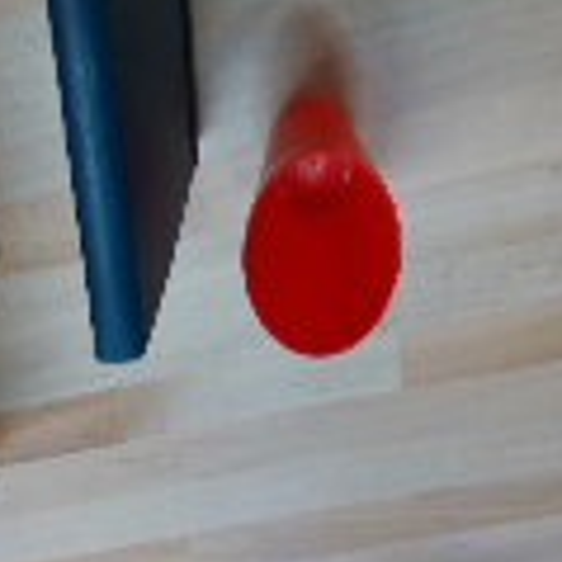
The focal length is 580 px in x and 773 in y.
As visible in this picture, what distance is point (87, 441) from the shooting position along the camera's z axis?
415mm

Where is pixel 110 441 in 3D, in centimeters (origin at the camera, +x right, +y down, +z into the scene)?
(-12.0, 8.5, 41.5)

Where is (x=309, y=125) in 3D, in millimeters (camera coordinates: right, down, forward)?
(14, -58, 289)

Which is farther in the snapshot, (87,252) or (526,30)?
(526,30)

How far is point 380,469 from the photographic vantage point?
1.403 feet

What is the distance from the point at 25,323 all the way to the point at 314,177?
20.0 centimetres

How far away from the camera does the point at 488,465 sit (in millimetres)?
428

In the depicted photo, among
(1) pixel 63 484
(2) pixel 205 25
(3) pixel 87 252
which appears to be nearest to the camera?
(3) pixel 87 252

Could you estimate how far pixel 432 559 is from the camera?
0.459 meters

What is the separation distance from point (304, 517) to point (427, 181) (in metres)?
0.211

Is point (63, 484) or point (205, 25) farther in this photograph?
point (63, 484)

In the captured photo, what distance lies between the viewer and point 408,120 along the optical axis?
341mm

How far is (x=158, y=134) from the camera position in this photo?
0.771ft

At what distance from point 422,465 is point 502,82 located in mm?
208

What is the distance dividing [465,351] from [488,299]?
0.104 feet

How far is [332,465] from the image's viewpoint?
0.426 metres

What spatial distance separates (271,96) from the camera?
335 mm

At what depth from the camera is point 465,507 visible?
1.449 feet

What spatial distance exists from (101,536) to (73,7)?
0.356m

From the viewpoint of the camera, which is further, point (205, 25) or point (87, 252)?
point (205, 25)

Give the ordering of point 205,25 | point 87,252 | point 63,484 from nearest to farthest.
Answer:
point 87,252 → point 205,25 → point 63,484

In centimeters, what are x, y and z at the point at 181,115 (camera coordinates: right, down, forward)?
(-5.0, -6.3, 29.5)
